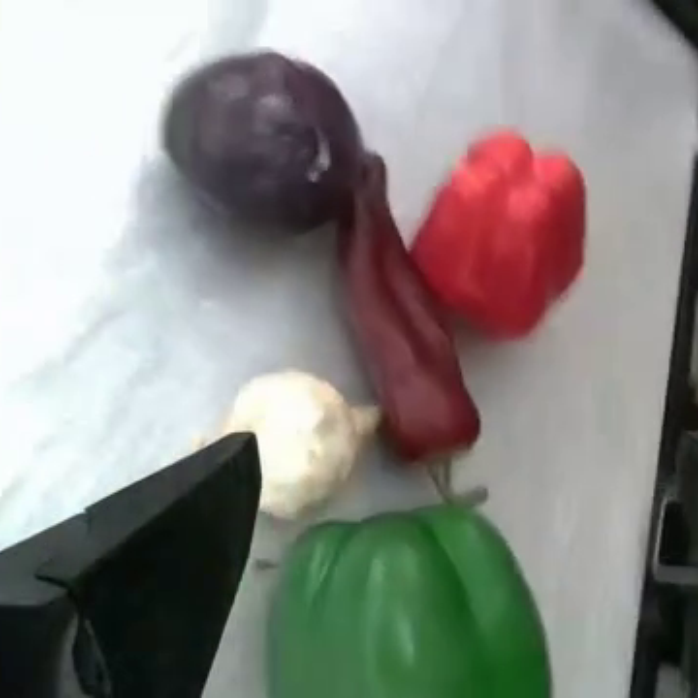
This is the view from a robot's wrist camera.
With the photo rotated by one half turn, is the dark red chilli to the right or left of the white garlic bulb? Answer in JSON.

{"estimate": "left"}

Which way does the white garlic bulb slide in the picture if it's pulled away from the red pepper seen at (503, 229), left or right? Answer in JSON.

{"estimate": "left"}

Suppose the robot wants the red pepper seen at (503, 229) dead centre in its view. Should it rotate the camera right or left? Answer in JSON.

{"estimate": "right"}

